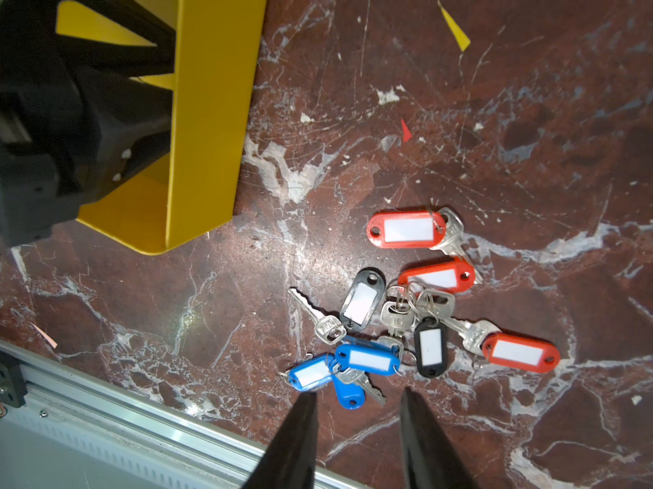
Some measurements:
**Question:** The blue-tagged key at <308, 375> vs. the black-tagged key at <430, 331>: which is closer to the gripper fingertips?
**Answer:** black-tagged key

**Question:** How should the gripper move sideways to line up with the yellow box at <174, 201>: to the left or to the right?
**Answer:** left

**Question:** does moving the blue-tagged key at <308, 375> to the yellow box at <174, 201> mean bringing it closer to the camera or farther from the camera?
**Answer:** closer

**Question:** Is the black-tagged key at <430, 331> down or up from the yellow box at <174, 201>, going by the image?
**Answer:** down

